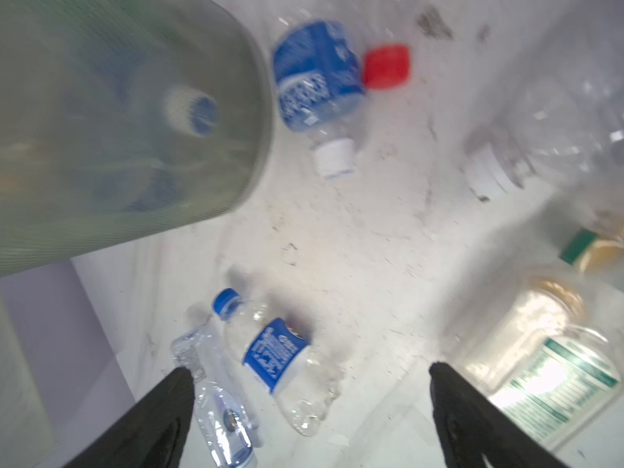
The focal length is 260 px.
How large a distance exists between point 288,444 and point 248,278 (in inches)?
8.33

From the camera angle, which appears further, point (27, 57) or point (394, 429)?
point (394, 429)

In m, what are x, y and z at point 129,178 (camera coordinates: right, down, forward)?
(-0.112, -0.032, 0.159)

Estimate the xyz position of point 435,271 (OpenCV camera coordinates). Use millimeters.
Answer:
(98, 28, 212)

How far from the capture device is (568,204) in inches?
6.54

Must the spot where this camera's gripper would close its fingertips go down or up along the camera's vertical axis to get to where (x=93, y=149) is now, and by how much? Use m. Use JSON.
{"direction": "up", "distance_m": 0.090}

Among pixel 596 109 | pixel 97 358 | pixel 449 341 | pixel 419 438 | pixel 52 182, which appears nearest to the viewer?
pixel 52 182

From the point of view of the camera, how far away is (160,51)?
0.512 ft

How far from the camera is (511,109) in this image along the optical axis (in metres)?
0.170

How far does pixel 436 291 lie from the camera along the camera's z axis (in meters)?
0.214

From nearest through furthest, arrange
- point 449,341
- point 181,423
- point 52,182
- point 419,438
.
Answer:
point 181,423
point 52,182
point 449,341
point 419,438

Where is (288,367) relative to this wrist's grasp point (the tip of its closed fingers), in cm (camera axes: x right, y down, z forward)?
(-2.1, 6.6, 14.8)

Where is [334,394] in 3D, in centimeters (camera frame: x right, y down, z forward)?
(2.2, 15.0, 26.9)

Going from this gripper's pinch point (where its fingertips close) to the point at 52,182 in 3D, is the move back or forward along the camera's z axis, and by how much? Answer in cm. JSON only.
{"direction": "forward", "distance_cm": 3.1}

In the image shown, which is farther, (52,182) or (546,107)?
(546,107)

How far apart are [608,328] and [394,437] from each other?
189 millimetres

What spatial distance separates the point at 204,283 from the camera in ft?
1.205

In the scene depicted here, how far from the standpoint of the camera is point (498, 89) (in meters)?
0.172

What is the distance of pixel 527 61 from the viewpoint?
16.2 centimetres

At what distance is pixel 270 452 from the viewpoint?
370mm

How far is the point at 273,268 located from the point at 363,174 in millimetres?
140

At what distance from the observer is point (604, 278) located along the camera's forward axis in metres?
0.157

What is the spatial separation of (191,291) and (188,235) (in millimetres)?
80

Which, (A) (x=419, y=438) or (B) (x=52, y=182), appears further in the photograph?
(A) (x=419, y=438)

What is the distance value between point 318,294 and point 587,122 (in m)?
0.228

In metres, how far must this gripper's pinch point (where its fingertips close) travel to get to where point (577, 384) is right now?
0.134

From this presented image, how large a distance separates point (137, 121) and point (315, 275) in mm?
188
